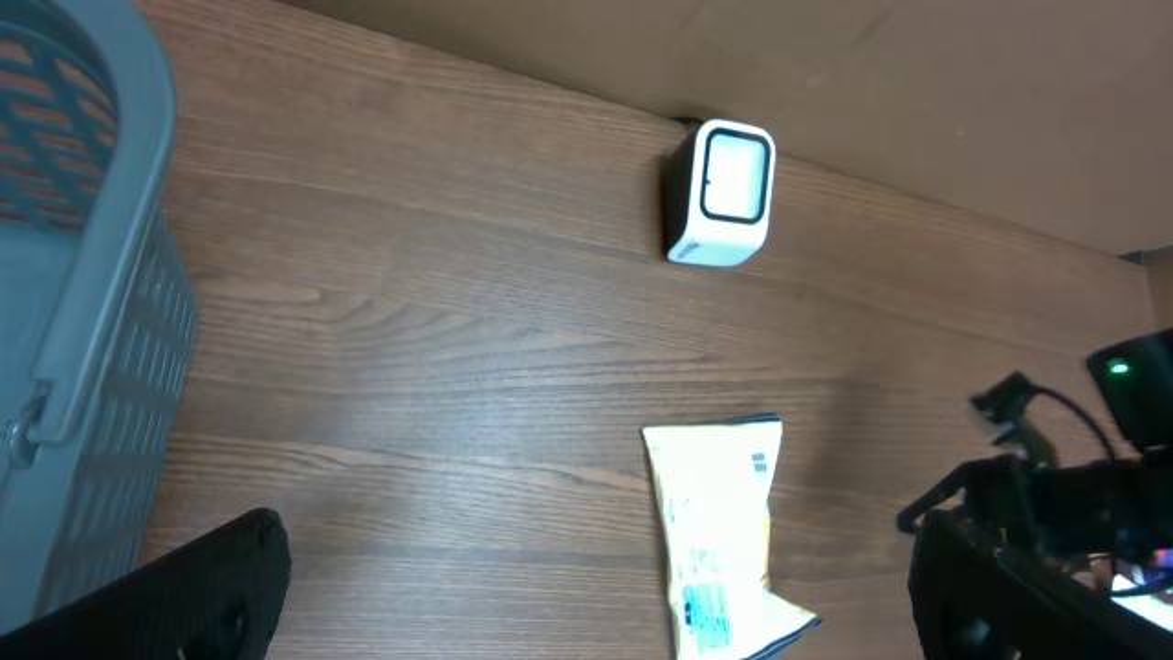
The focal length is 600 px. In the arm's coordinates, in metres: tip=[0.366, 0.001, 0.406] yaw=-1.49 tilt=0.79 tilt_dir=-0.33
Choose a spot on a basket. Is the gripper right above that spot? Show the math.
Basket: at (96, 285)
Spot straight below the gripper: (389, 493)
Error right in the image: about -0.119 m
Error up in the image: about 0.071 m
Image right, in the arm's axes = (cos(yaw), sin(yaw)) = (cos(-1.49), sin(-1.49)) = (0.081, -0.997)
Image up, in the arm's axes = (-sin(yaw), cos(yaw)) = (0.997, 0.081)
Move = error right * image right + error up * image up = -0.119 * (0.081, -0.997) + 0.071 * (0.997, 0.081) = (0.061, 0.124) m
Goal = tip + move = (0.366, 0.001) + (0.061, 0.124) = (0.427, 0.125) m
Length of the move = sqrt(0.061^2 + 0.124^2) = 0.138 m
Lined up (within 0.02 m)? 0.138 >= 0.02, so no
